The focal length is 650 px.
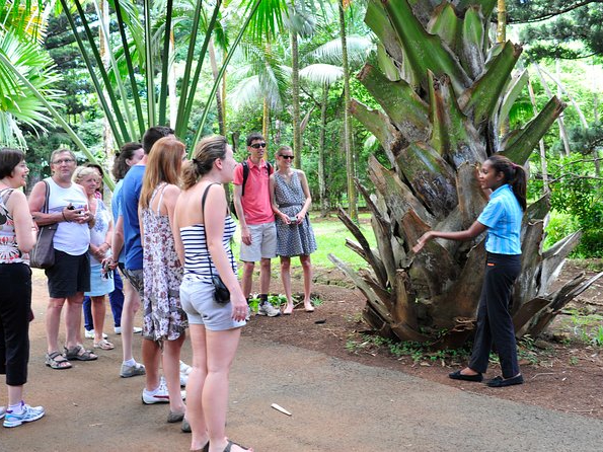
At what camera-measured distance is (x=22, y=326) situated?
4.03m

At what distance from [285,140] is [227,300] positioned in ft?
100

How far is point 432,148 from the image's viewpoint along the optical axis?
522cm

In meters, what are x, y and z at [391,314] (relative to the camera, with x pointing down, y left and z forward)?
(0.75, -0.76, 5.46)

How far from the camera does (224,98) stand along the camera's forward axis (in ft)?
83.5

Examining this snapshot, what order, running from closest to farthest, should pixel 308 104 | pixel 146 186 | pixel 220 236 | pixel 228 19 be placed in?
pixel 220 236 → pixel 146 186 → pixel 228 19 → pixel 308 104

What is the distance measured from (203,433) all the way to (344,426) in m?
0.90

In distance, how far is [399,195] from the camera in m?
5.37

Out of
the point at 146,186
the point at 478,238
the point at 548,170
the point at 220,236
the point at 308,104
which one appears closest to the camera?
the point at 220,236

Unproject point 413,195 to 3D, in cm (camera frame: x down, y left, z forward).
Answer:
(-26, -94, 540)

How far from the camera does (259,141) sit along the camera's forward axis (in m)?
6.96

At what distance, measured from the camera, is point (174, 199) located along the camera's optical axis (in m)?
3.77

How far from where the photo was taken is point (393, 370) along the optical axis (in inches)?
198

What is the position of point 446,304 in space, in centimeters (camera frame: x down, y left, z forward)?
(63, -116, 518)

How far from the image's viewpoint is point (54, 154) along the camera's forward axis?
5.38 metres

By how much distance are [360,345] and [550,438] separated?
223 cm

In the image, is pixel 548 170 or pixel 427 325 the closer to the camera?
pixel 427 325

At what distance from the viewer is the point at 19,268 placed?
404 cm

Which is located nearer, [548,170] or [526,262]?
[526,262]

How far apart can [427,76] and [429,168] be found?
0.77m

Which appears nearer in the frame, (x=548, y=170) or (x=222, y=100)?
(x=548, y=170)

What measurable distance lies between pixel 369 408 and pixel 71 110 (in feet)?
93.1

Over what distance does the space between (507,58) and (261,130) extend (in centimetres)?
2743
